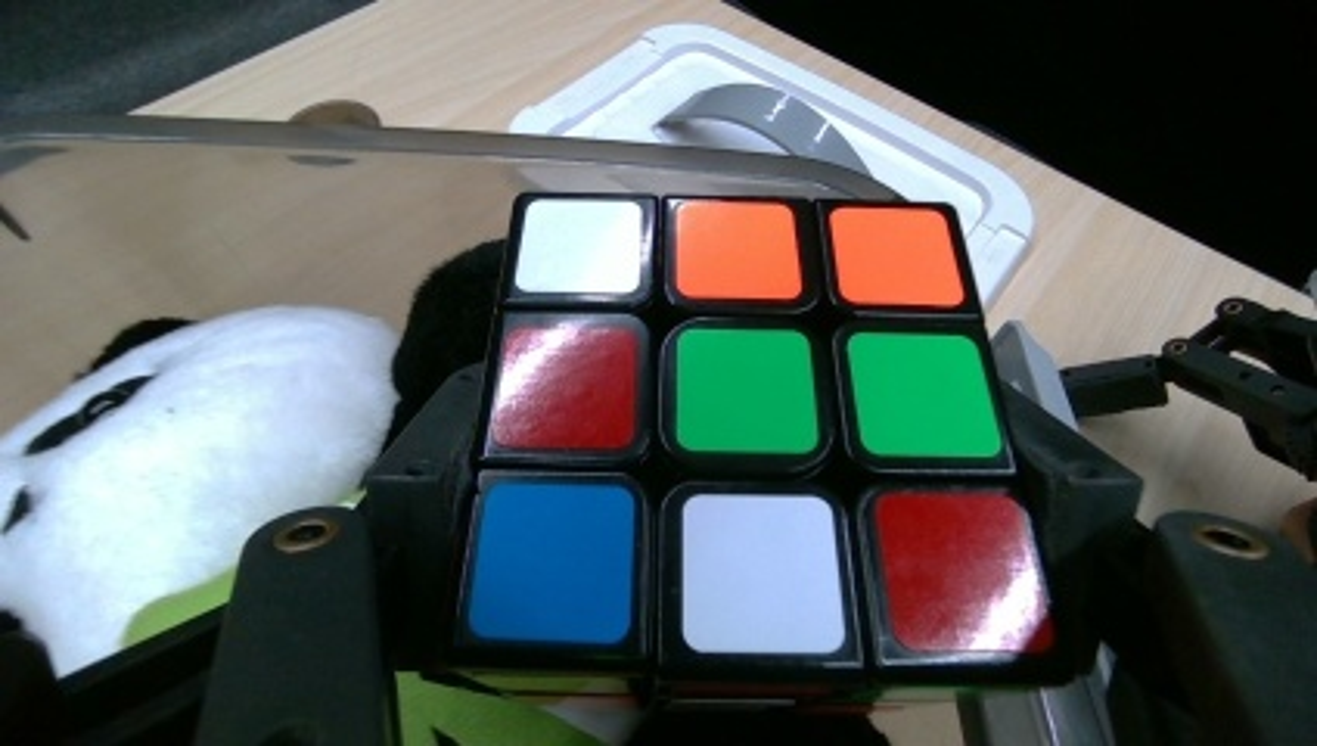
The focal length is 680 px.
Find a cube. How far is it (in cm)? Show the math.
Position in the image: (743, 427)
Edges: (675, 391), (815, 391)
Span in pixels = 815 − 675 = 140 px
True span ≈ 1.7 cm
Distance from the camera = focal length × true span / span in pixels = 680 × 1.7 / 140 = 8.3 cm
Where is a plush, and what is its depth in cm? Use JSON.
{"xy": [187, 452], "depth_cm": 12.4}
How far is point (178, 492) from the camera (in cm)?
12.0
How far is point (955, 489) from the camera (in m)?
0.07
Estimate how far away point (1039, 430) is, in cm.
8.0
